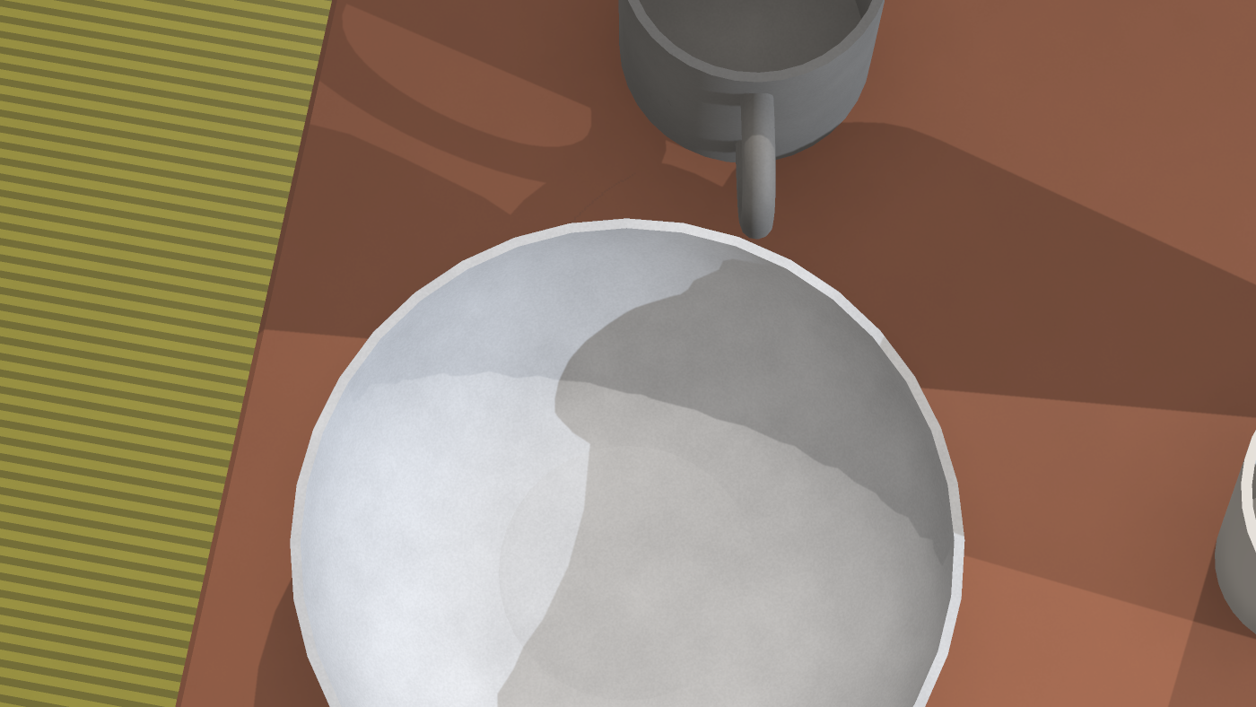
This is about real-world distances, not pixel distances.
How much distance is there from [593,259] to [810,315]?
0.222ft

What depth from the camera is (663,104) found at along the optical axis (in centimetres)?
90.8

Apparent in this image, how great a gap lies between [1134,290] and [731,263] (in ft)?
0.444

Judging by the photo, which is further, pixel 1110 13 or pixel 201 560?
pixel 201 560

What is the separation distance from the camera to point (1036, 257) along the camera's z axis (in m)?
0.923

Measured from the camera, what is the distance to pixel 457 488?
0.897 m

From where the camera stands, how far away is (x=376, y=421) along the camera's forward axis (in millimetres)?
879

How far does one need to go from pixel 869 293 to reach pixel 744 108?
87 millimetres

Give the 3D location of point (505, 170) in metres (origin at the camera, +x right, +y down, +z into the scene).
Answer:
(-0.039, -0.058, 0.931)

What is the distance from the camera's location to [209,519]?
1.727 metres

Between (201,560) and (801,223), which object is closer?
(801,223)

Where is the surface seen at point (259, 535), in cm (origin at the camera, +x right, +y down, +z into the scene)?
(-11.4, 5.6, 90.1)

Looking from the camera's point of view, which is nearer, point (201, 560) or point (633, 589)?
point (633, 589)

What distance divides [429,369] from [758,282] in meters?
0.103

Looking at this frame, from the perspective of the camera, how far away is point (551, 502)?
0.900 m

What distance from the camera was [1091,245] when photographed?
0.924m

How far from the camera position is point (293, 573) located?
2.768 feet

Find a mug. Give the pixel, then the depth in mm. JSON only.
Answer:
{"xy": [747, 100], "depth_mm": 867}
